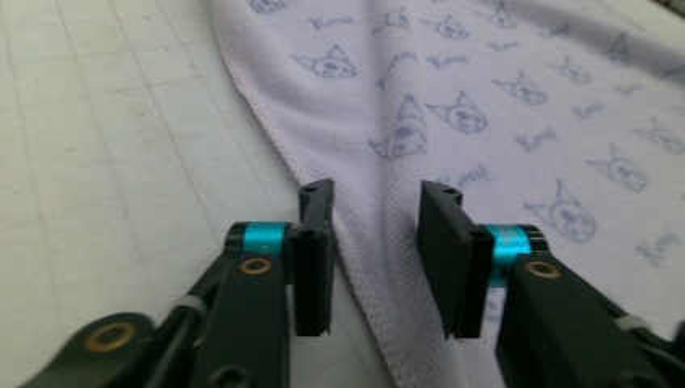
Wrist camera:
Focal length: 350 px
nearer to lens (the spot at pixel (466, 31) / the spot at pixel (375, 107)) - The spot at pixel (375, 107).
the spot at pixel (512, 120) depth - 0.174 meters.
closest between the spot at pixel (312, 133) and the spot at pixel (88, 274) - The spot at pixel (88, 274).
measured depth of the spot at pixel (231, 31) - 0.152 meters.
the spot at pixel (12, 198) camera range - 0.098 meters.
